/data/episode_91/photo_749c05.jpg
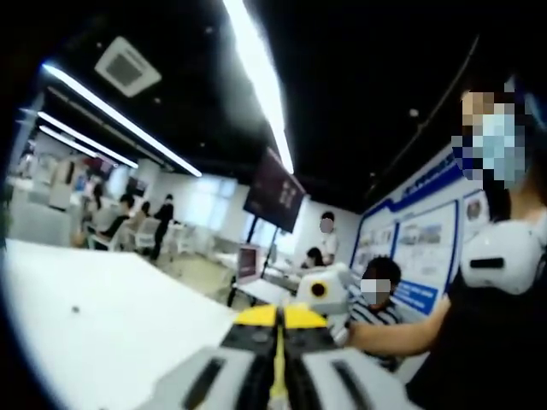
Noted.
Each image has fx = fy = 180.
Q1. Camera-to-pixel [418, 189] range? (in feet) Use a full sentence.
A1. From the viewpoint of this photo, pixel [418, 189] is 5.9 ft away.

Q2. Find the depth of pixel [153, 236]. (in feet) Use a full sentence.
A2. From the viewpoint of this photo, pixel [153, 236] is 8.5 ft away.

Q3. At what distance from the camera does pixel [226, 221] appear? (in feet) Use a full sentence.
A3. The range from the camera to pixel [226, 221] is 15.3 ft.

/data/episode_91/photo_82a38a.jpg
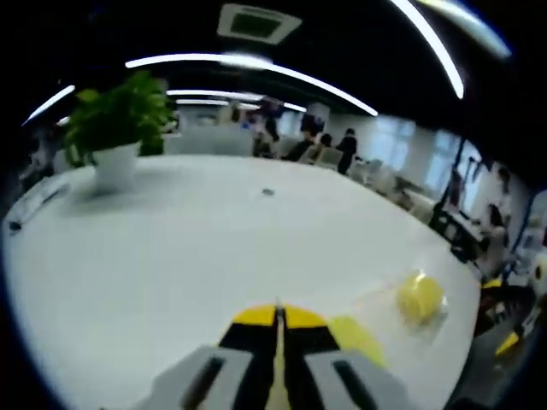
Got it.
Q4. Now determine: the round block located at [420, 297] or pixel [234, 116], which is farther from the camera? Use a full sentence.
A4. Given the round block located at [420, 297] and pixel [234, 116], the farther one from the lens is pixel [234, 116].

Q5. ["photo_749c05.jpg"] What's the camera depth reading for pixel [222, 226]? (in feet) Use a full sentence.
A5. The depth of pixel [222, 226] is 15.2 ft.

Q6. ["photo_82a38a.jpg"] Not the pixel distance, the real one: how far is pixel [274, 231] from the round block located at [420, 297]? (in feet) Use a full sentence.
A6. Pixel [274, 231] and the round block located at [420, 297] sit about 0.9 ft from each other.

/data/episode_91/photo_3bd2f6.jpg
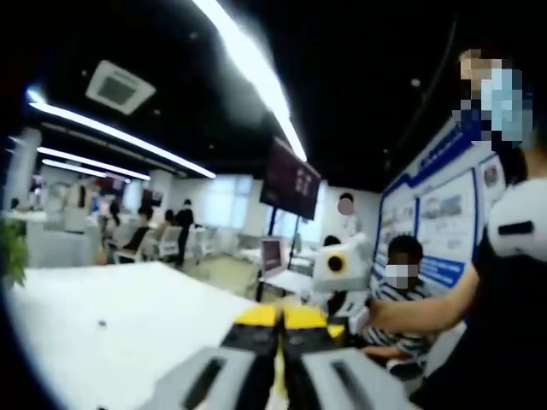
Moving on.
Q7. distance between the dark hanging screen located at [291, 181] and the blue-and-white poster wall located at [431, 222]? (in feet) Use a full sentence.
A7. The dark hanging screen located at [291, 181] and the blue-and-white poster wall located at [431, 222] are 5.7 ft apart.

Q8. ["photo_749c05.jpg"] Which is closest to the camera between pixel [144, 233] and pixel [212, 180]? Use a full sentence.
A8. In the depth comparison of pixel [144, 233] and pixel [212, 180], the closer one is pixel [144, 233].

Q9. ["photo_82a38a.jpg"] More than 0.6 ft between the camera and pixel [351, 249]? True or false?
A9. true

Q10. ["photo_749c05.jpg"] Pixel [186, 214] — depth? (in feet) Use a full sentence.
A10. Looking through the camera, pixel [186, 214] is about 15.5 ft away.

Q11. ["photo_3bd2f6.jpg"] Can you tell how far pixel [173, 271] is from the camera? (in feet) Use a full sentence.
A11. Pixel [173, 271] has a depth from the camera of 3.3 ft.

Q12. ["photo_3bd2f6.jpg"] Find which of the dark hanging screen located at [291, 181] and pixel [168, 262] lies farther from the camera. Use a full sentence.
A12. Of the dark hanging screen located at [291, 181] and pixel [168, 262], the one sitting further away is pixel [168, 262].

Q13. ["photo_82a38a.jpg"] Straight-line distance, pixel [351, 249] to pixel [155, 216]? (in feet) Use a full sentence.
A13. distance from pixel [351, 249] to pixel [155, 216] is roughly 1.3 ft

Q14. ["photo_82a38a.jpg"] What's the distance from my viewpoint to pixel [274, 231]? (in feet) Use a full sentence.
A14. Measured from the camera, pixel [274, 231] is 1.1 ft away.

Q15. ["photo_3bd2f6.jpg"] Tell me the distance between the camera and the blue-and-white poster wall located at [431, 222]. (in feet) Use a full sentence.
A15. Looking through the camera, the blue-and-white poster wall located at [431, 222] is about 4.9 ft away.

